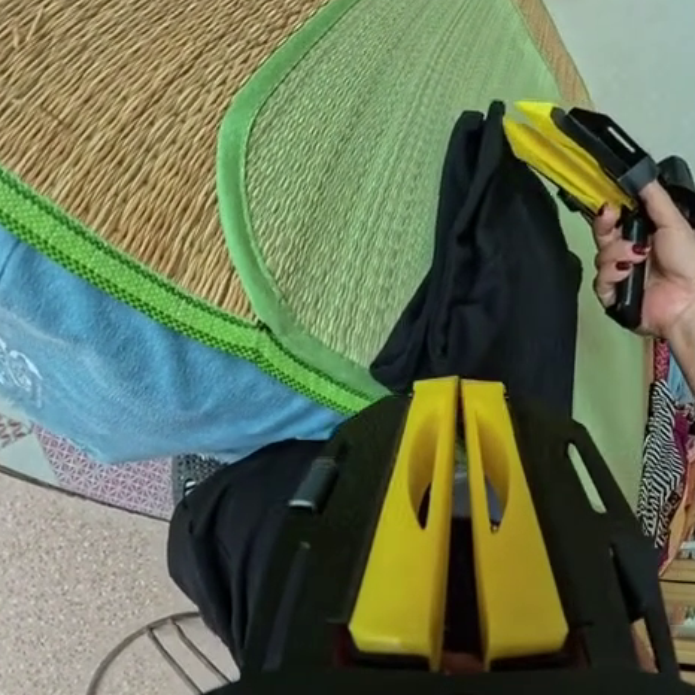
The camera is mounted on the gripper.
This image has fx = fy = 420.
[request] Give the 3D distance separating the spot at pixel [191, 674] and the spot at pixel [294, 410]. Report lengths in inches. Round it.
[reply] roughly 33 in
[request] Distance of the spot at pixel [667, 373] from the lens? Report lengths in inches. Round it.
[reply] roughly 53 in
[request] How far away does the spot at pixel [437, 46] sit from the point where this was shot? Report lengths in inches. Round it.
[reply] roughly 16 in
